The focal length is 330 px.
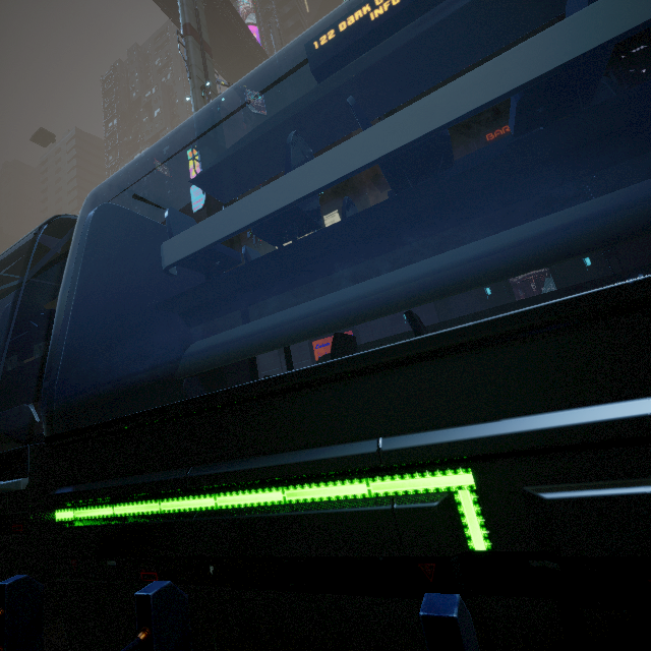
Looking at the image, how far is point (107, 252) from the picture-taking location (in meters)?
3.67

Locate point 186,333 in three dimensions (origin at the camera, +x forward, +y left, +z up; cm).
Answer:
(435, 186, -10)

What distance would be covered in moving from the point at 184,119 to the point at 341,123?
76668 millimetres

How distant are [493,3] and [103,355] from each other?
4.83 m

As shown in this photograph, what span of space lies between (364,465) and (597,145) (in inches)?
98.9

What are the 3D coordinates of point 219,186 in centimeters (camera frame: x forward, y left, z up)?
(425, 139, 181)

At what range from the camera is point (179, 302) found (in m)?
3.36

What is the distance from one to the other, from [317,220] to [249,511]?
2353mm

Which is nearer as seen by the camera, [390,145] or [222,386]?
[390,145]

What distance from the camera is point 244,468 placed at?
189 centimetres

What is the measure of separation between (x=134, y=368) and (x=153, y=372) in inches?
8.8

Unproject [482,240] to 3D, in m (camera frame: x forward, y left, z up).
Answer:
(1.69, -0.81, 0.44)

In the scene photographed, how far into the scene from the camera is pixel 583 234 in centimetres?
150

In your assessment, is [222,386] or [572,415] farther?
[222,386]

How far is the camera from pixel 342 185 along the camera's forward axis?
44.2 metres

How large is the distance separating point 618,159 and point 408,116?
1455 millimetres

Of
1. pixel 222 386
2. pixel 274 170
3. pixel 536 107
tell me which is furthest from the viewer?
pixel 222 386

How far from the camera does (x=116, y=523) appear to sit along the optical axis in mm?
2340

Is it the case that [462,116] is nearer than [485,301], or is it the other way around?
[462,116]

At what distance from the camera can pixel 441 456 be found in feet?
4.72

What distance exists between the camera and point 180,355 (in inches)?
164

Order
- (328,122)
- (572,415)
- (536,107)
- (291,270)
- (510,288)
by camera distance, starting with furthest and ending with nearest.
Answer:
(510,288)
(328,122)
(291,270)
(536,107)
(572,415)

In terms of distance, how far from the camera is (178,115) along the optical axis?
65.1 meters
